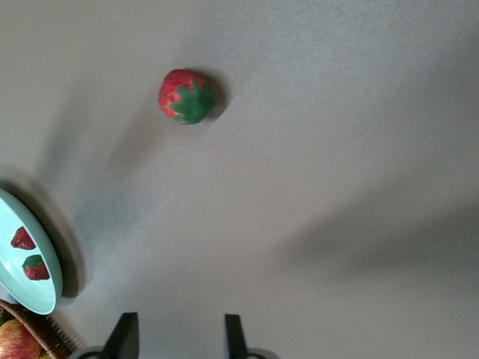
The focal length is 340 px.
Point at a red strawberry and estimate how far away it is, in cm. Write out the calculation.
Position in the image: (186, 98)
Edge pixels: (161, 84), (209, 108)
Size in pixels = √((209 − 161)² + (108 − 84)²) = 54 px
Real size ≈ 3.2 cm
Distance from the camera = focal length × real size / size in pixels = 340 × 3.2 / 54 = 20.1 cm
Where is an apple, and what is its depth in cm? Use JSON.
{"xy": [15, 346], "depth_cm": 50.4}
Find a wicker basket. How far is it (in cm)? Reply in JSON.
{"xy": [42, 327], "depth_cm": 52.7}
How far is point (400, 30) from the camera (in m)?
0.15
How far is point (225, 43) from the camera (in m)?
0.19
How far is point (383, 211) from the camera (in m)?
0.18
